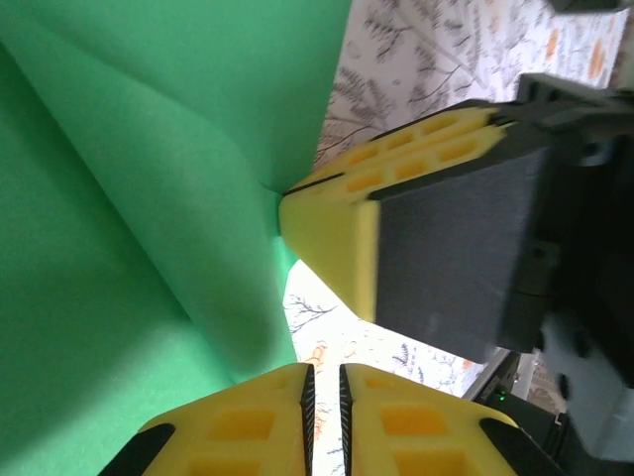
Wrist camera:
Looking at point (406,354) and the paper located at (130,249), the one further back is point (406,354).
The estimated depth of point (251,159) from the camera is 11 cm.
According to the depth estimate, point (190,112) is 9 cm from the camera.
